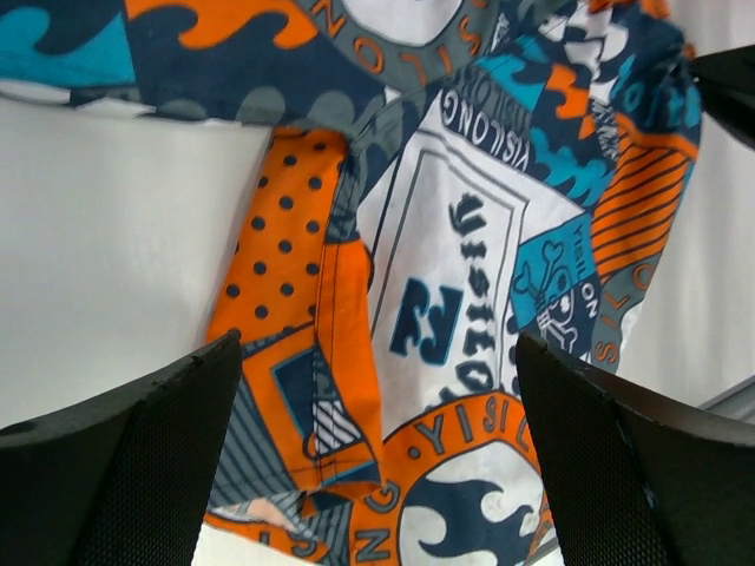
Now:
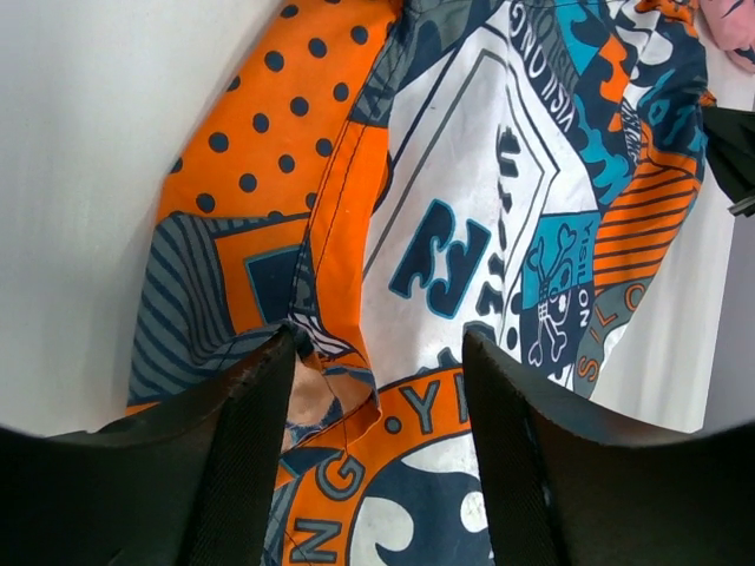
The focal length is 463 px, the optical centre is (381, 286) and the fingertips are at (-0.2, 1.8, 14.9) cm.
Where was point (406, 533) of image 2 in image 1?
[440, 529]
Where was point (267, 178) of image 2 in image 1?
[274, 304]
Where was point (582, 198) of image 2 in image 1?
[561, 212]
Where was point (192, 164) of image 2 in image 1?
[219, 311]
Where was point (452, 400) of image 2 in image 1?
[456, 426]
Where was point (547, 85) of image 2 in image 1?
[495, 142]
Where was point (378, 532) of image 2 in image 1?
[418, 531]
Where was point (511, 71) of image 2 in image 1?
[452, 153]
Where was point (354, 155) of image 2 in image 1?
[336, 267]
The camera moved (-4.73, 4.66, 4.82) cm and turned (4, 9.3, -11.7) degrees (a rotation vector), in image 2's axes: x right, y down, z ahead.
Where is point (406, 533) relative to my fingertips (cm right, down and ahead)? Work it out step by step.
Match in image 1: (440, 529)
Lens distortion: small
Corrected for the turn = (440, 529) rotated by (-4, -9.3, 11.7) degrees = (310, 572)
Parallax in x = 310 - 406 = -96 px
Pixels from centre = 310 - 381 = -71 px
Depth = (focal length · move right - pixels from centre · move ahead) / parallax = (463 · (-4.73) - (-71) · 4.82) / (-96) = (-2189.99 - (-342.22)) / (-96) = -1847.77 / (-96) = 19.2 cm
Right of the camera = (x - centre x) · depth / focal length = (406 - 381) · 19.2 / 463 = 1.0 cm
Down from the camera = (y - centre y) · depth / focal length = (533 - 286) · 19.2 / 463 = 10.2 cm
Offset = (right, down, depth) - fingertips = (1.0, 10.2, 19.2) - (-0.2, 1.8, 14.9) = (1.2, 8.4, 4.3) cm
Is that point where the fingertips would close? no
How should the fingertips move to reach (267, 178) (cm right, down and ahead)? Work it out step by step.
Match in image 1: (274, 304)
Lens distortion: small
Corrected for the turn = (274, 304) rotated by (-4, -9.3, 11.7) degrees = (186, 307)
Parallax in y = 307 - 178 = 129 px
Pixels from centre = 307 - 286 = 21 px
Depth = (focal length · move down - pixels from centre · move ahead) / parallax = (463 · 4.66 - 21 · 4.82) / 129 = (2157.58 - 101.22) / 129 = 2056.36 / 129 = 15.9 cm
Right of the camera = (x - centre x) · depth / focal length = (267 - 381) · 15.9 / 463 = -3.9 cm
Down from the camera = (y - centre y) · depth / focal length = (178 - 286) · 15.9 / 463 = -3.7 cm
Offset = (right, down, depth) - fingertips = (-3.9, -3.7, 15.9) - (-0.2, 1.8, 14.9) = (-3.7, -5.5, 1.0) cm
Is that point where the fingertips would close? no
